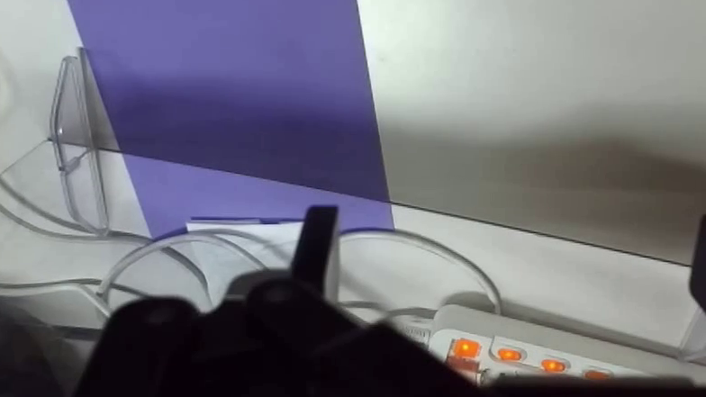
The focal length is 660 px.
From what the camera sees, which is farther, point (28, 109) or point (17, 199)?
point (17, 199)

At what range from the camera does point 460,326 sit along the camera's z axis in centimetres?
62.5

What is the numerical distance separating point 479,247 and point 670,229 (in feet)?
0.556

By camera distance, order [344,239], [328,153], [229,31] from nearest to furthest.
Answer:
[229,31]
[328,153]
[344,239]

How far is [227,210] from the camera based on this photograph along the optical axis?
2.184 feet

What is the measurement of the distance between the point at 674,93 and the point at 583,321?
9.64 inches

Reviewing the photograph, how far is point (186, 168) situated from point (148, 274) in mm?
148

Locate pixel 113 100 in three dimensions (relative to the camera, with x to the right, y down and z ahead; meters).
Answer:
(-0.223, -0.093, 0.631)

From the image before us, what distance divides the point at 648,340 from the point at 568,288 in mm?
98

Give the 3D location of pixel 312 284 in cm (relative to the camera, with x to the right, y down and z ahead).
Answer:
(-0.8, 1.6, 12.7)

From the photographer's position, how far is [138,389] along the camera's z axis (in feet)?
0.310

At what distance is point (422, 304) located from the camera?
67.1 centimetres

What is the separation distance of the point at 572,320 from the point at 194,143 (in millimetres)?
402

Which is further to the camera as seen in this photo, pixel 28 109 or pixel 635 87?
pixel 28 109

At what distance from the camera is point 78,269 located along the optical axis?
2.473 feet

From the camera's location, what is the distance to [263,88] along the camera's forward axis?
1.929 ft

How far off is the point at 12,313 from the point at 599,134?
2.266 feet

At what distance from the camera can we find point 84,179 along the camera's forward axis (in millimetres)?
683

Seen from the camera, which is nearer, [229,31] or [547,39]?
[547,39]

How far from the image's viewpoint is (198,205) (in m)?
0.671

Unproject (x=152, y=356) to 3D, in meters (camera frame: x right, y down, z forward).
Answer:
(-0.029, 0.023, 0.101)

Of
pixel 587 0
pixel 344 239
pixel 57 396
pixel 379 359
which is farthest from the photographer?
pixel 57 396

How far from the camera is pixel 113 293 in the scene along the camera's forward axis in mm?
757
